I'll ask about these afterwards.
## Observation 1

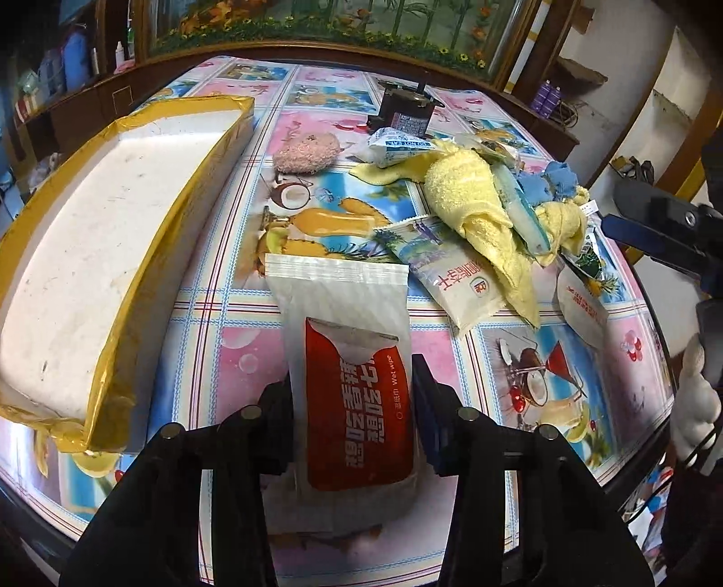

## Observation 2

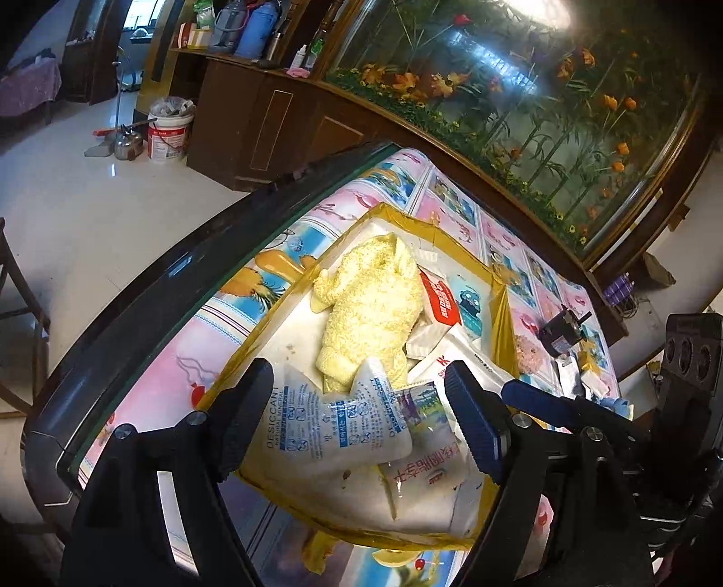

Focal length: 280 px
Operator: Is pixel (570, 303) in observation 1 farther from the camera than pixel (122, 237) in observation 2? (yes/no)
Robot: no
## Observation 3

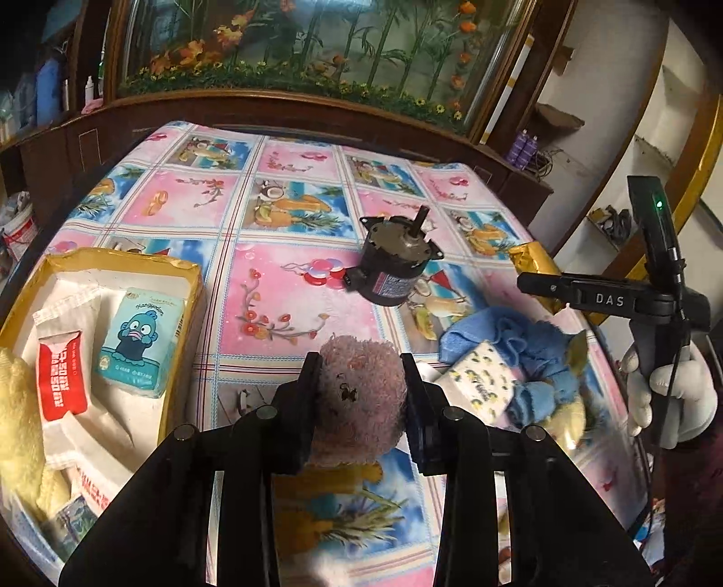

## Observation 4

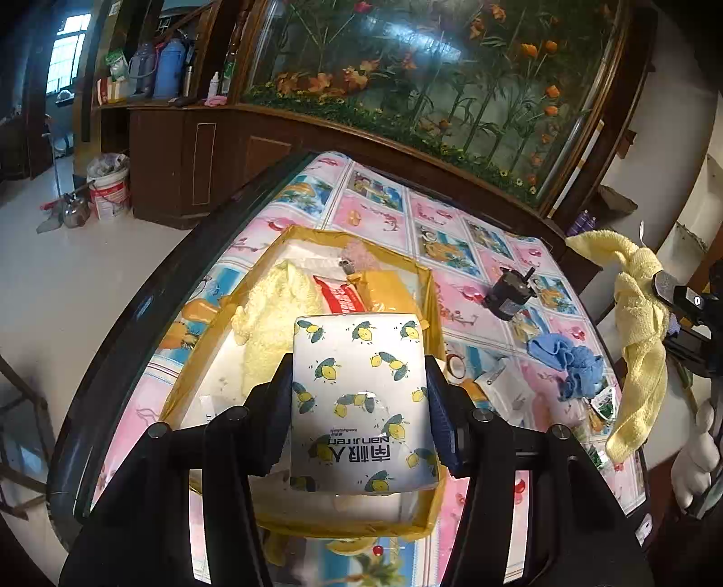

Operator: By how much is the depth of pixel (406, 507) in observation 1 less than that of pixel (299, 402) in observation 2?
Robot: 4.3cm
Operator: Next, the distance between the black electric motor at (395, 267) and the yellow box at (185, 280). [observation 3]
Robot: approximately 16.2cm
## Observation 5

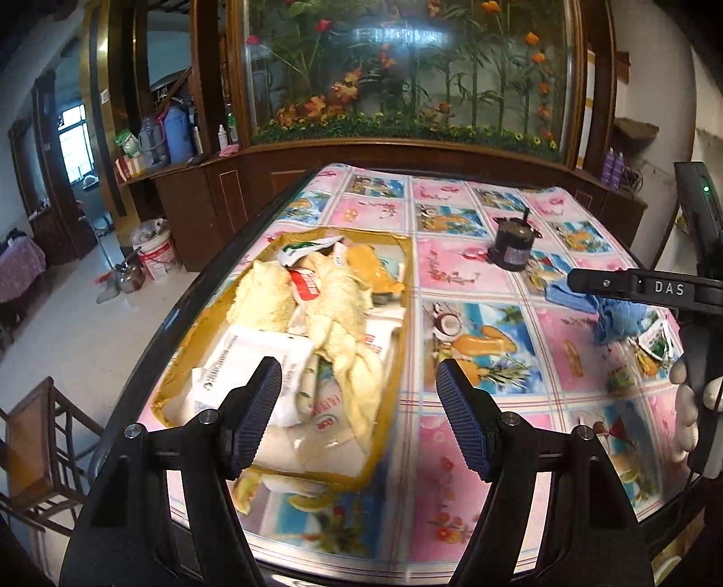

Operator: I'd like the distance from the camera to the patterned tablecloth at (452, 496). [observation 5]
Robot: approximately 15.9cm
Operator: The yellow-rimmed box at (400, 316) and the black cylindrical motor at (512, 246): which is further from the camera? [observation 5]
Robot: the black cylindrical motor
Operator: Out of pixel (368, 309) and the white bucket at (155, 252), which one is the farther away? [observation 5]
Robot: the white bucket at (155, 252)
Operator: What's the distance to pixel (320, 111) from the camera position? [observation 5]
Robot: approximately 118.6cm
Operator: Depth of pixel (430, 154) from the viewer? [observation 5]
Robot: approximately 123.1cm
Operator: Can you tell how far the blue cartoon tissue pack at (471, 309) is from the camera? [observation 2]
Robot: approximately 28.2cm
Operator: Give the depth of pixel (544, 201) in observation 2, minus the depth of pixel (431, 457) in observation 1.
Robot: 114.0cm
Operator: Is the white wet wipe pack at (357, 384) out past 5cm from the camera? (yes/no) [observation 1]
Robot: yes
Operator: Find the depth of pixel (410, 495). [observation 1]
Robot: approximately 10.5cm
